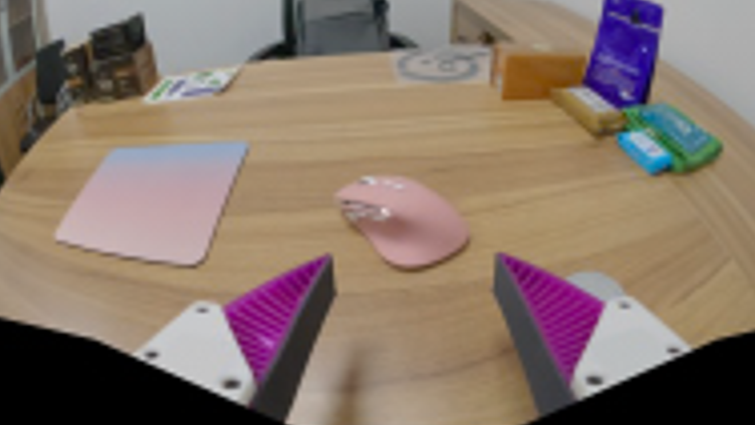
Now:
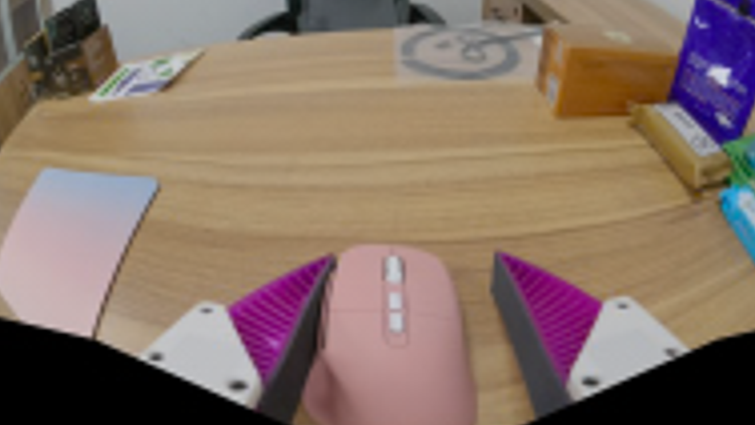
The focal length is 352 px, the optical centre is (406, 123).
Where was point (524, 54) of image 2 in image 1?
[482, 65]
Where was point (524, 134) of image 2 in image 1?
[482, 109]
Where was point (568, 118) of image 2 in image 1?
[510, 100]
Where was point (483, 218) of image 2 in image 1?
[461, 146]
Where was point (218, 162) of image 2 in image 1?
[290, 130]
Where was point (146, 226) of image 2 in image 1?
[246, 167]
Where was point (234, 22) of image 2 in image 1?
[228, 51]
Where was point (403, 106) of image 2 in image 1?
[405, 97]
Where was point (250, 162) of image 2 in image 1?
[314, 129]
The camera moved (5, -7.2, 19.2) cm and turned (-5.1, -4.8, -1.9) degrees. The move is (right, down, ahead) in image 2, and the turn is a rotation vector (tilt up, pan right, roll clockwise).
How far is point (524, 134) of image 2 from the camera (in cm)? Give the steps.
Match in image 1: (482, 109)
Lens distortion: small
Without the rotation = (482, 109) rotated by (5.1, 4.8, 1.9) degrees = (515, 80)
Parallax in y = 80 - 134 = -54 px
Pixels from centre = 80 - 123 = -43 px
Depth = (focal length * move down - pixels from centre * move ahead) / parallax = (352 * (-7.2) - (-43) * 19.2) / (-54) = (-2534.4 - (-825.6)) / (-54) = -1708.8 / (-54) = 31.6 cm
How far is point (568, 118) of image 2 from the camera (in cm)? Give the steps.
Match in image 1: (510, 100)
Lens distortion: too large to triangulate
Estimated depth ≈ 32.5 cm
